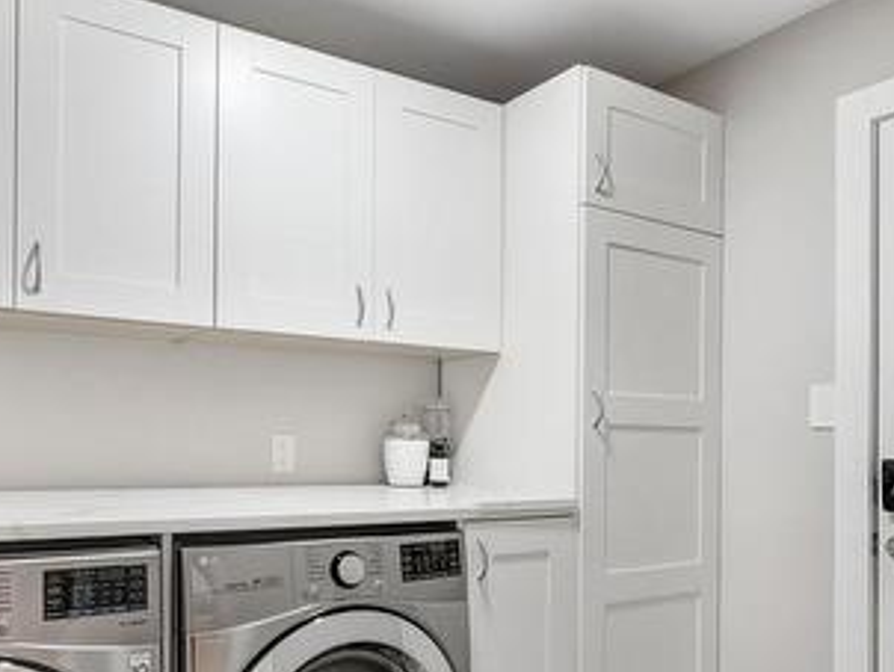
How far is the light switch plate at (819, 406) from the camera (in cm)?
225.4
